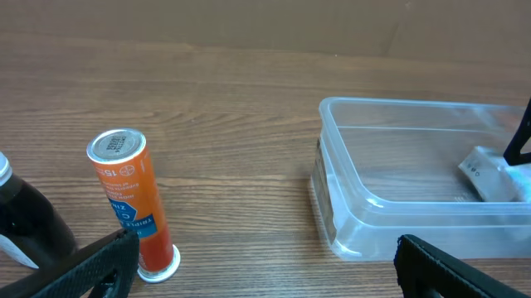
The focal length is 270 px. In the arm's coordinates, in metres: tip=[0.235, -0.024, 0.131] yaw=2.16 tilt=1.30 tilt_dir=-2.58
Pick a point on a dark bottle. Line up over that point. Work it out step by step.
Dark bottle: at (37, 241)
Where the gripper would land: below the picture
Offset right in the picture ≈ -0.141 m
Offset up in the picture ≈ 0.041 m
Picture right, in the arm's axes = (cos(yaw), sin(yaw)) = (cos(2.16), sin(2.16)) = (-0.556, 0.831)
Picture up, in the arm's axes = (-sin(yaw), cos(yaw)) = (-0.831, -0.556)
Move = offset right × picture right + offset up × picture up = -0.141 × (-0.556, 0.831) + 0.041 × (-0.831, -0.556) = (0.044, -0.140) m
Target = tip + move = (0.235, -0.024) + (0.044, -0.140) = (0.279, -0.164) m
Distance to move = √(0.044² + (-0.140)²) = 0.147 m
Lined up before the move (within 0.02 m)? 0.147 ≥ 0.02, so no
